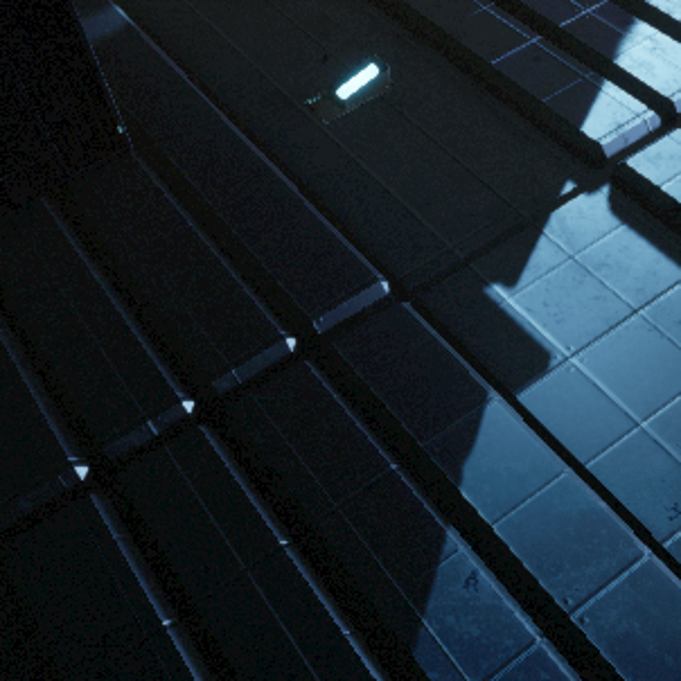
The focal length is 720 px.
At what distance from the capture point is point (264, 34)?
28.0 ft

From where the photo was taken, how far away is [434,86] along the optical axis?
7789 millimetres

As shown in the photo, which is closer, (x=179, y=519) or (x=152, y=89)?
(x=179, y=519)

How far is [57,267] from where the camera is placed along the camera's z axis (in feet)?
21.3

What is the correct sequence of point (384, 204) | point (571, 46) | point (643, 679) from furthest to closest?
point (571, 46) > point (384, 204) > point (643, 679)

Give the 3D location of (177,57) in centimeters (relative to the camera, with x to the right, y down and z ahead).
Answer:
(-181, -307, 848)

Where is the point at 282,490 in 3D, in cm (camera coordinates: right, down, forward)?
(-41, 110, 509)

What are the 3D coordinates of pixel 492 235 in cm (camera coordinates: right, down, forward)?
(135, -89, 654)

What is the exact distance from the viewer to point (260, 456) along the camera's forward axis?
17.2 feet

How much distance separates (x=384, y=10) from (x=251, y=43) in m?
1.54

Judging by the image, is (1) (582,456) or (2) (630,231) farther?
(2) (630,231)

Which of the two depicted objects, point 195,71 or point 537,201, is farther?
point 195,71

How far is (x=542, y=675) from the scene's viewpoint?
417cm

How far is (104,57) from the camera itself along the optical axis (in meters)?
8.19

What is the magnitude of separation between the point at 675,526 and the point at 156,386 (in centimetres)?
395

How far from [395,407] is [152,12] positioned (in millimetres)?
6187

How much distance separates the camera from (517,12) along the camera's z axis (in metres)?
8.15

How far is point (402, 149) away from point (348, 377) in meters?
2.75

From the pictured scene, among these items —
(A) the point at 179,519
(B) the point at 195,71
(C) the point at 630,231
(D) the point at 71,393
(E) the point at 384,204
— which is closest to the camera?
(A) the point at 179,519

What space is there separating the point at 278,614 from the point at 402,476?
1278 mm

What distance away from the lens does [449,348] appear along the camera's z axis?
5.68 m

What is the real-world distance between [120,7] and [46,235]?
4.08 meters

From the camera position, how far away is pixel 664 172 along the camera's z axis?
21.4 ft
